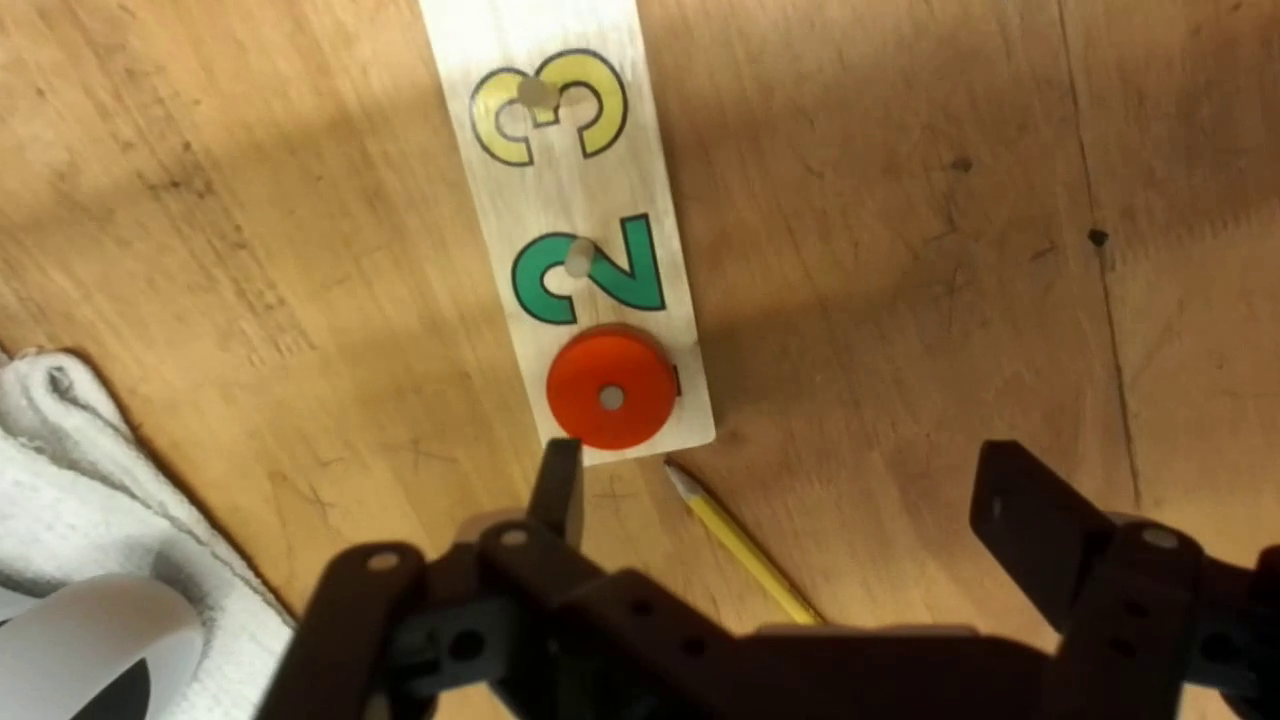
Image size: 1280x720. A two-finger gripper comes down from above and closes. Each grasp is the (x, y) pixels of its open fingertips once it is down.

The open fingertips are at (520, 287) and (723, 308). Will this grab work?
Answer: No

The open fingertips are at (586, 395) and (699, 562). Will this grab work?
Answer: No

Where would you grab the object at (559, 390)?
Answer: [[515, 370], [709, 392]]

